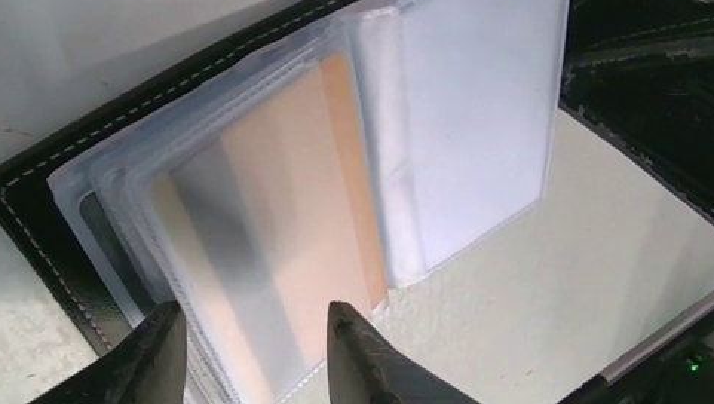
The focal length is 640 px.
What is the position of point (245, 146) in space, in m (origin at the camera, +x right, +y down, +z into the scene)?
(-0.024, -0.012, 0.133)

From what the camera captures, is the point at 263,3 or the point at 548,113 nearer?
the point at 263,3

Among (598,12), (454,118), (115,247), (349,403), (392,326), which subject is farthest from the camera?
(392,326)

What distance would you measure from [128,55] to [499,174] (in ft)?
0.397

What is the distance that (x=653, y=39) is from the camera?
0.194 meters

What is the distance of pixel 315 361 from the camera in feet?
0.601

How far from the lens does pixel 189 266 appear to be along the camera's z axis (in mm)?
136

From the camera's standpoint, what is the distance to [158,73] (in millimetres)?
128

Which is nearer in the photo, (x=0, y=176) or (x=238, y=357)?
(x=0, y=176)

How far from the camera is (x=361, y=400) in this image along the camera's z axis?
0.094 m

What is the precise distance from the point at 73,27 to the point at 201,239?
50 mm

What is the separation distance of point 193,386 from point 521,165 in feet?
0.395

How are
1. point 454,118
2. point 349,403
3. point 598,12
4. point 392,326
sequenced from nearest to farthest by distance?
1. point 349,403
2. point 454,118
3. point 598,12
4. point 392,326

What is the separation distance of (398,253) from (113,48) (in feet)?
0.330

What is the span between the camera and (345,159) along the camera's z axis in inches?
6.11

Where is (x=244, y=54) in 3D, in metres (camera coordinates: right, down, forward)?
(-0.024, -0.031, 0.135)

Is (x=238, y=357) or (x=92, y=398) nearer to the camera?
(x=92, y=398)

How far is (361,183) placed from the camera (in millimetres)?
163

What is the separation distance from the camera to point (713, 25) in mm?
190

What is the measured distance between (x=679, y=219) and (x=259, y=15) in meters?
0.284

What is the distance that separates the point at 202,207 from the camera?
0.132 meters

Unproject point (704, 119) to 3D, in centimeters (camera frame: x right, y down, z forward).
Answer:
(9.1, -2.1, 18.5)

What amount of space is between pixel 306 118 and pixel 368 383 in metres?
0.067
